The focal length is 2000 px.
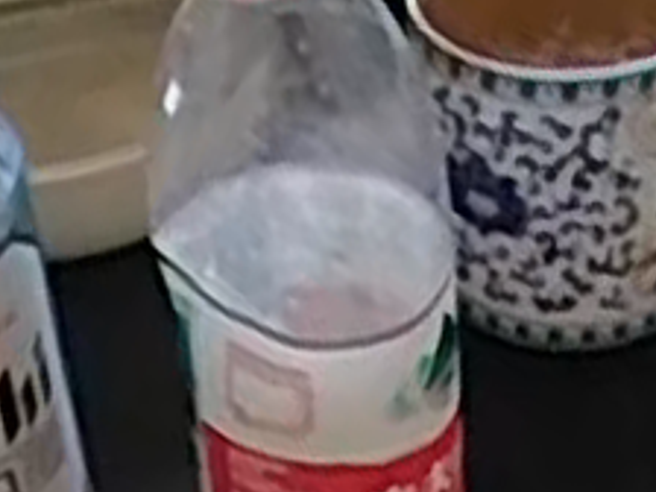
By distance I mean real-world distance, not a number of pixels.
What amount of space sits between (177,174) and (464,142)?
0.442 feet

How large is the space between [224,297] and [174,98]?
0.161ft

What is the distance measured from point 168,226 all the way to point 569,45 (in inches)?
8.48

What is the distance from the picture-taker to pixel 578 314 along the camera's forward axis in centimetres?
58.1

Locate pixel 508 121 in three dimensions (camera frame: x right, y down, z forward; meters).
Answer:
(0.049, -0.034, 0.538)

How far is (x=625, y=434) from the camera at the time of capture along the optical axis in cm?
62.0

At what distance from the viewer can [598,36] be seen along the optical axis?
61.4cm

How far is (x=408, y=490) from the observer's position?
463 millimetres

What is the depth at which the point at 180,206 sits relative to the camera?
44.1 centimetres

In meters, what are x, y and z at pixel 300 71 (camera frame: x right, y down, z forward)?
(-0.006, -0.036, 0.415)

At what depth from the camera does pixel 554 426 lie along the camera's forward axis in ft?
2.04

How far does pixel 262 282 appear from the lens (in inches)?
17.11

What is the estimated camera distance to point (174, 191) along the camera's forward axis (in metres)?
0.44

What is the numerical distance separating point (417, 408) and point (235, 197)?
62 millimetres

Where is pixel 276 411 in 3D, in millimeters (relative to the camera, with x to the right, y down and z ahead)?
(-11, 36, 441)

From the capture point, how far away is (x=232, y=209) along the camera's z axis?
0.43 meters
